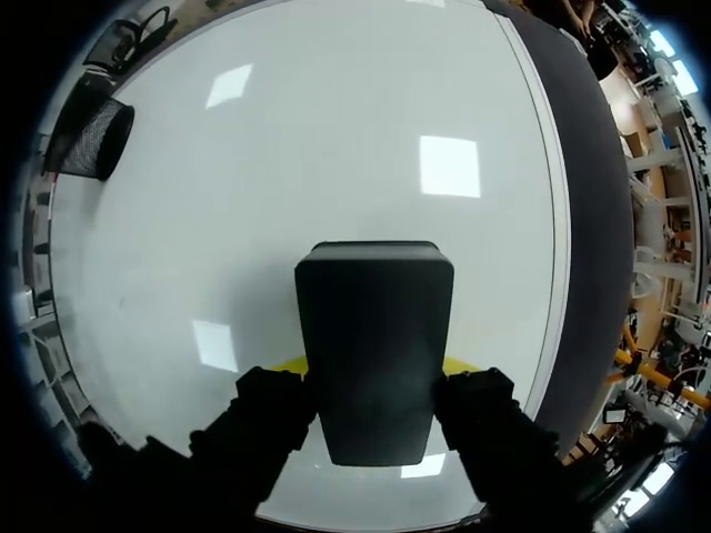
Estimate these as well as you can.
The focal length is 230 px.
<question>The surface at (391, 396) is how far from the camera? (Unit: mm) Digits only.</question>
<answer>77</answer>
<question>depth from camera for the surface at (293, 111)
(Unit: mm) Digits only.</question>
<answer>102</answer>
<question>How far does the surface at (429, 391) sit from the surface at (391, 396)? (Unit: mm) Digits only.</question>
<answer>14</answer>
